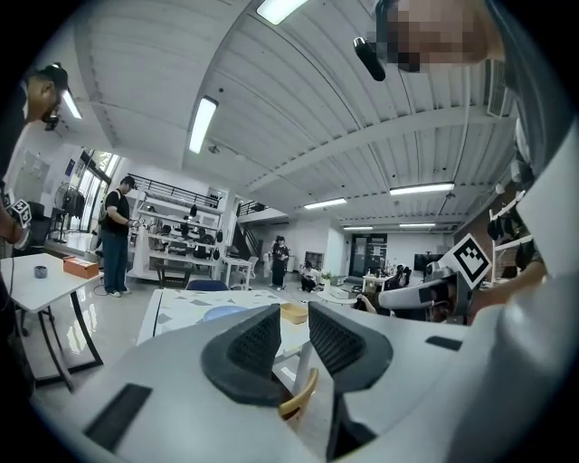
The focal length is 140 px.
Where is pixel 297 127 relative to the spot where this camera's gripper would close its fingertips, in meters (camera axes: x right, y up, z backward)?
(0.074, 1.608, -1.557)

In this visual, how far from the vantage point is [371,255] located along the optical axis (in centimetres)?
503.9

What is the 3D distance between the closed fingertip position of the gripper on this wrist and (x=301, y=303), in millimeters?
3136

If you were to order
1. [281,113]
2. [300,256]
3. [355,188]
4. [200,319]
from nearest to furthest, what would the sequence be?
[200,319] < [281,113] < [355,188] < [300,256]

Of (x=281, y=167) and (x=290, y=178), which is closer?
(x=281, y=167)

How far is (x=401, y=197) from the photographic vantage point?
2.885 meters

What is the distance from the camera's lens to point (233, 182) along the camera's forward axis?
3.590 meters

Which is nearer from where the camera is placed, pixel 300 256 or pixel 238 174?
pixel 238 174

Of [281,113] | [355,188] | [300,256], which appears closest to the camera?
[281,113]

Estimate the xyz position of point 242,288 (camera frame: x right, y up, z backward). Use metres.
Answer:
(-1.202, -1.298, -3.094)

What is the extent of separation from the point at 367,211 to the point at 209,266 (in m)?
5.187

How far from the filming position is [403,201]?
3.034 m

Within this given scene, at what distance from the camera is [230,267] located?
2751mm

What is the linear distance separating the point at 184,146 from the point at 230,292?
2750 mm

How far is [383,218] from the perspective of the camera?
14.425 feet

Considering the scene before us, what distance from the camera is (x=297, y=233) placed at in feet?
18.386

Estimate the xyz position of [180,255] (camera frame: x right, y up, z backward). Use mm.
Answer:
(-2800, -523, -2877)

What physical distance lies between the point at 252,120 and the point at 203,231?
275.2 cm

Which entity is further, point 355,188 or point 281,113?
point 355,188

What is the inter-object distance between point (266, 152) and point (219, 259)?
2.601 metres

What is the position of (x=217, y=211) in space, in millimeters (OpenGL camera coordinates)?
(-1794, 576, -3058)

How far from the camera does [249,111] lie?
145.1cm

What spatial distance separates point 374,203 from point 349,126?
2.571 metres

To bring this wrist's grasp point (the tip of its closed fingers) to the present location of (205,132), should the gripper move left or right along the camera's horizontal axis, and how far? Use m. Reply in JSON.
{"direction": "left", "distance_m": 1.159}

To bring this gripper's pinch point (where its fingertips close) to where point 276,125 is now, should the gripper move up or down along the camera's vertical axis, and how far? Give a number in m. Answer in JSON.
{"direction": "up", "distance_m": 1.660}

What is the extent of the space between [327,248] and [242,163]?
3.860 meters

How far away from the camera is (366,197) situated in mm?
3255
